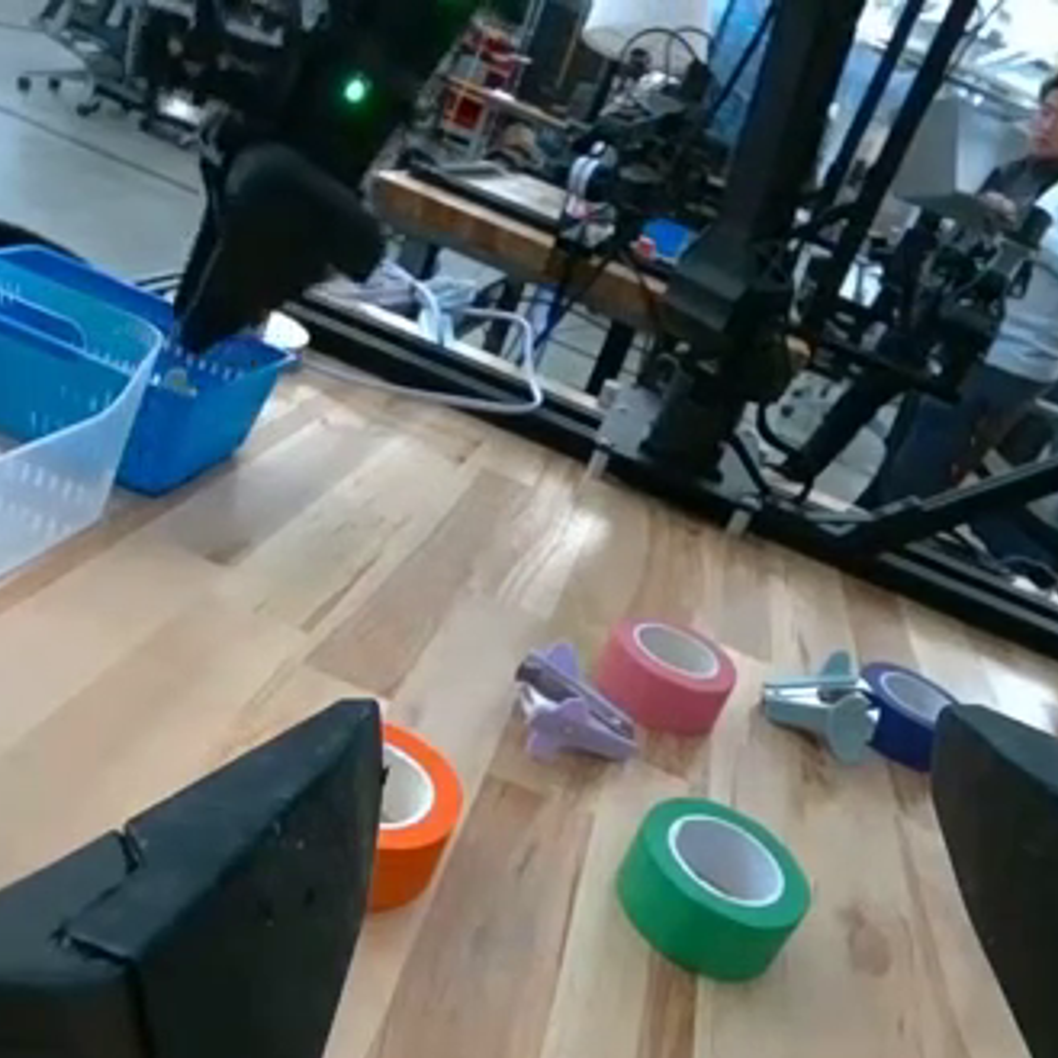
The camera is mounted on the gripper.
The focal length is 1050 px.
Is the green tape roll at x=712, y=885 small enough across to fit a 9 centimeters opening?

yep

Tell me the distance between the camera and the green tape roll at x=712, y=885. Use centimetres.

36.1

